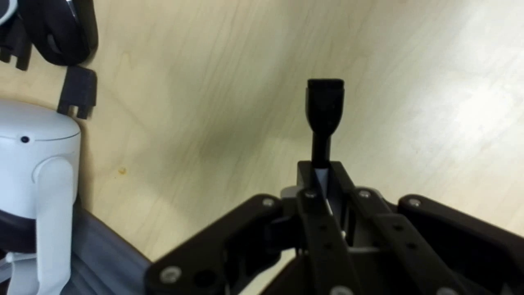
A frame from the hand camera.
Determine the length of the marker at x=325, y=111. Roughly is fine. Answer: 5 centimetres
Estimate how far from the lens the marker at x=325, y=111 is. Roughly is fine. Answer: 16 centimetres
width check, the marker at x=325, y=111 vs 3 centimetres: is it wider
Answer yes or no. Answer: no
